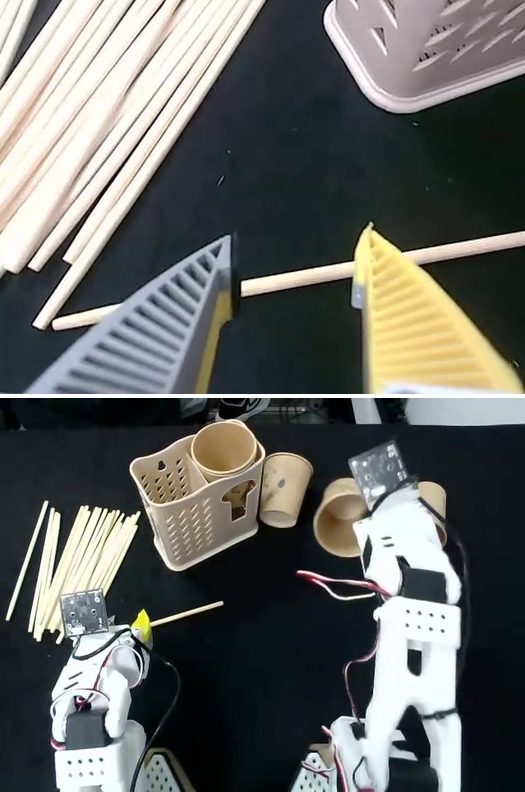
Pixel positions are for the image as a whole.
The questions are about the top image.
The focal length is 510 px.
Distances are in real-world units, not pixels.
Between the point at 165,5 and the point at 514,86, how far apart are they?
0.166 m

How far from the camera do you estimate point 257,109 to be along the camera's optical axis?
22.3 centimetres

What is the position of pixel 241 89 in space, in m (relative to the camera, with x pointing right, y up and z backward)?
(-0.009, 0.048, -0.227)

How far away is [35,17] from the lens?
0.239 m

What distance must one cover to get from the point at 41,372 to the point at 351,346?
10.7 centimetres

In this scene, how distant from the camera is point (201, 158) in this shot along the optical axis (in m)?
0.213

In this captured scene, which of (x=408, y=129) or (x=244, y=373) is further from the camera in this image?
(x=408, y=129)

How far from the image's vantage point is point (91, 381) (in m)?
0.085

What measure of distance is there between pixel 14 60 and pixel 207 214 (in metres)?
0.117

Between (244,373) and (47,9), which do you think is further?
(47,9)

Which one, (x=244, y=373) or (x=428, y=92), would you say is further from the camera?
(x=428, y=92)

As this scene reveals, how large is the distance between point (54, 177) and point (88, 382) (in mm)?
133

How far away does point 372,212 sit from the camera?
0.674ft

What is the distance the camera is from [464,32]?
188 millimetres

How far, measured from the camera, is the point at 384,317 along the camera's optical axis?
0.103 m

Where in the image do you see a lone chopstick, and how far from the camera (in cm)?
[455,247], 19.7 cm

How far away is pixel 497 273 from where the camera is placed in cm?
19.7

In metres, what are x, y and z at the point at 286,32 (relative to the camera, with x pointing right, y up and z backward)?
(0.012, 0.079, -0.241)
